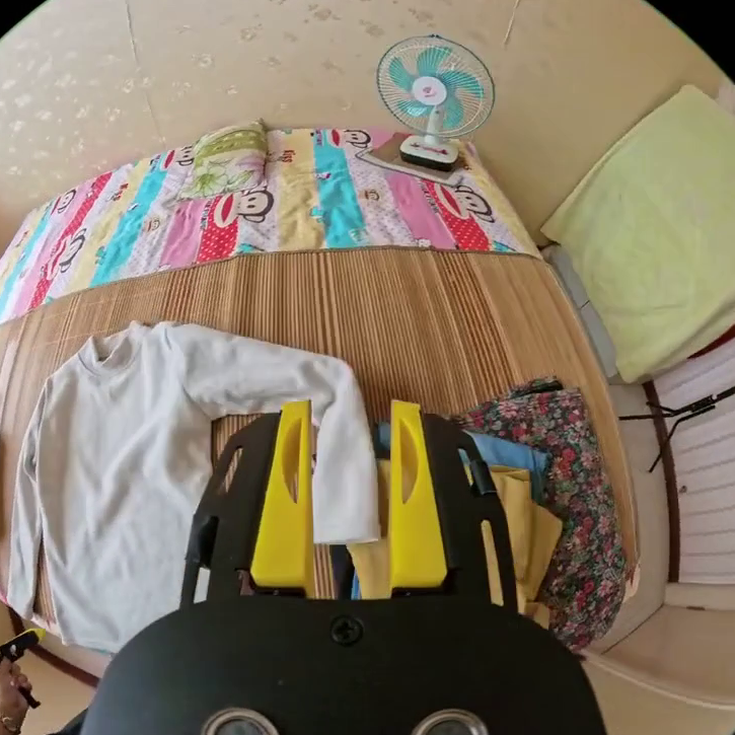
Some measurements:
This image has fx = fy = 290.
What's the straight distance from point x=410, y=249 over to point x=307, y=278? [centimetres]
~29.5 cm
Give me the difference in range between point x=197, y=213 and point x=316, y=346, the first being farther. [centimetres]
~16.8 cm
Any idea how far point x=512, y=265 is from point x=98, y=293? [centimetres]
~125.7 cm
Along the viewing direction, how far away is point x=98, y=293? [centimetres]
~61.2 cm
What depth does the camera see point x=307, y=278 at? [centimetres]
~68.2 cm
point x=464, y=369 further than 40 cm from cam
yes
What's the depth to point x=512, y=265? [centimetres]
~82.2 cm
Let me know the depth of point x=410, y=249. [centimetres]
~76.8 cm
